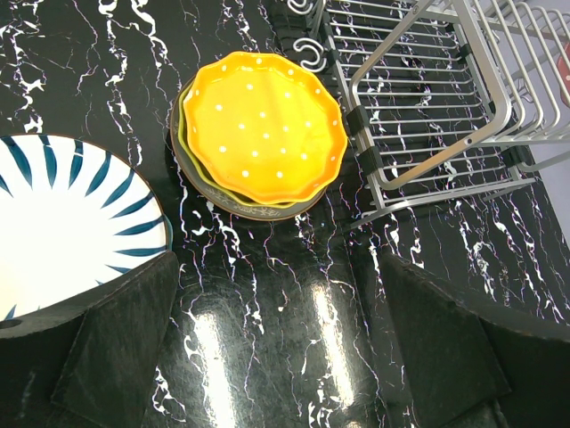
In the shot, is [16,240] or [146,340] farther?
[16,240]

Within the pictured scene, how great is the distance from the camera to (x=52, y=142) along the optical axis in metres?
0.32

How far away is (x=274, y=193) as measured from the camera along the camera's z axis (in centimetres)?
39.4

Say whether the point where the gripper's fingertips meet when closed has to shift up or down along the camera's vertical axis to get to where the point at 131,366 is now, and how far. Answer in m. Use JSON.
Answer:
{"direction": "down", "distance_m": 0.025}

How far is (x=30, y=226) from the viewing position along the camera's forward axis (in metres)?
0.30

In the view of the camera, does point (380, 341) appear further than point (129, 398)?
Yes

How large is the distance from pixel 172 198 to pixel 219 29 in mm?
261

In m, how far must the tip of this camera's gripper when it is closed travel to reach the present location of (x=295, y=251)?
0.30

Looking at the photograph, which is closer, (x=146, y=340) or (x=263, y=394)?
(x=146, y=340)

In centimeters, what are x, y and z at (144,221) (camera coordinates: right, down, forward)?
(-13.9, 0.4, 33.9)

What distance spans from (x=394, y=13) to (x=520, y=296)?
56.2 cm

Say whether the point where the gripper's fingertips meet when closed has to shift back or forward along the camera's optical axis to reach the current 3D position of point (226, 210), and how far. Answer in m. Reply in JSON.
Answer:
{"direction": "forward", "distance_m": 0.238}

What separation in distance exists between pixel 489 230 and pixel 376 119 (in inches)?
11.02

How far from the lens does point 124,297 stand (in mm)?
97

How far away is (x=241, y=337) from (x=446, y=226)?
14.75 inches

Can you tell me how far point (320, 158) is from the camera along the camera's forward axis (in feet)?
1.40

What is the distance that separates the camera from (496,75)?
11.23 inches

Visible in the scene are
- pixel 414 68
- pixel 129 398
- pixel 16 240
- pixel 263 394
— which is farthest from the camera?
pixel 414 68

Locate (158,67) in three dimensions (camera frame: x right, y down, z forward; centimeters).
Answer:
(-16.1, -18.9, 43.6)

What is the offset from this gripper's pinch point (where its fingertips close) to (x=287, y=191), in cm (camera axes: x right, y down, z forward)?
(0.3, -4.9, 25.3)

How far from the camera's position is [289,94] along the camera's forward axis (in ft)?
1.43

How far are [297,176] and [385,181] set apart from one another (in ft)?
0.35

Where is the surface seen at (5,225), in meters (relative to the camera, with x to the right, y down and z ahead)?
(-0.240, 0.007, 0.294)

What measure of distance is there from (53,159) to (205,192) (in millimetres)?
144

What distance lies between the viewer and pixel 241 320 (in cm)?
39.4

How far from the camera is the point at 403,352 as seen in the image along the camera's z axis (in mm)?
123

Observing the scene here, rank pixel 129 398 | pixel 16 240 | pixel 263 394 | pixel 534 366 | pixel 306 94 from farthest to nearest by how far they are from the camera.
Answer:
pixel 306 94
pixel 263 394
pixel 16 240
pixel 129 398
pixel 534 366
